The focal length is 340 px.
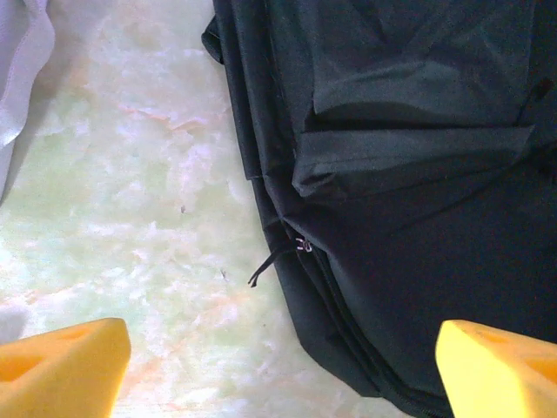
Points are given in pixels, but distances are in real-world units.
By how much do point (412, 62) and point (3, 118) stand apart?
0.912ft

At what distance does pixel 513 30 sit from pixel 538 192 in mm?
139

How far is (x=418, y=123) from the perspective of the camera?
0.256 metres

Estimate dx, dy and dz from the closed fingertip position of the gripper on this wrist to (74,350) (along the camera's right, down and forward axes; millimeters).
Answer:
(-45, 1, -23)

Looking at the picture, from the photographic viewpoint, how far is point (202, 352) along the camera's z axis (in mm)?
258

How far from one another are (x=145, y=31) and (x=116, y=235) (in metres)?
0.180

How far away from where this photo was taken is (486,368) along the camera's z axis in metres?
0.074

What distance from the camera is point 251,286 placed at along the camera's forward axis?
275mm

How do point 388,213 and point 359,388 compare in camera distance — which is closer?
point 359,388

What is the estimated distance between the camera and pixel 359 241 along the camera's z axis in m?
0.269

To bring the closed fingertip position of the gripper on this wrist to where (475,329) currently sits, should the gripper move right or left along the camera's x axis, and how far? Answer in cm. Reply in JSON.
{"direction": "right", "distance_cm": 4.7}

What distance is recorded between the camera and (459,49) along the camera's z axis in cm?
24.8

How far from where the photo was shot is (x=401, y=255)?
0.277m

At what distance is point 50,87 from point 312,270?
0.828 feet

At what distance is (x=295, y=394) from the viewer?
10.49 inches

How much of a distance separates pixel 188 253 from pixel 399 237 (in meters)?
0.172

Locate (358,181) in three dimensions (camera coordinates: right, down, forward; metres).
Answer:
(0.063, -0.021, 0.270)

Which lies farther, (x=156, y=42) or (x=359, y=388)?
(x=156, y=42)

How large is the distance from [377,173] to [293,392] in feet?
0.601

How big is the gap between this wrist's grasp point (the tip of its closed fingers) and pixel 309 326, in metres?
0.175

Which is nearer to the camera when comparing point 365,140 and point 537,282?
point 365,140

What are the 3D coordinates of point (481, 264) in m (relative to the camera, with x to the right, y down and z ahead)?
(0.169, 0.046, 0.283)

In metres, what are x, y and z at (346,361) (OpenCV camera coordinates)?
(0.050, 0.111, 0.247)

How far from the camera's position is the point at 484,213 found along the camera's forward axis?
29.5 centimetres

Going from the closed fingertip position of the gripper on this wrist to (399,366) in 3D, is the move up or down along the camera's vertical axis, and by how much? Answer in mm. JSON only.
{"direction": "down", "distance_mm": 81}
